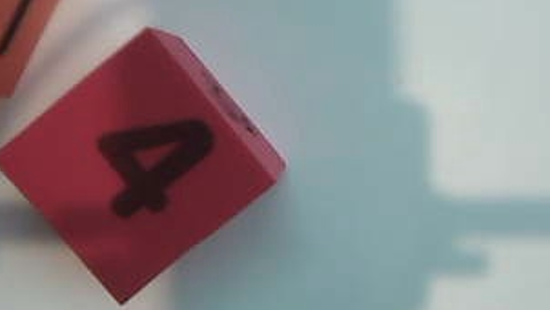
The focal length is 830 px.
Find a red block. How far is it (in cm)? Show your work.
Location: (142, 159)
Endpoints: (76, 86), (204, 238)
Apparent size = sqrt((204 - 76)**2 + (238 - 86)**2) = 199 px
Real size ~ 4.8 cm
Depth = focal length * real size / apparent size = 830 * 4.8 / 199 = 20.0 cm
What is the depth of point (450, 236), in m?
0.26
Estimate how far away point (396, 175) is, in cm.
25.7
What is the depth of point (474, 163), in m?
0.26
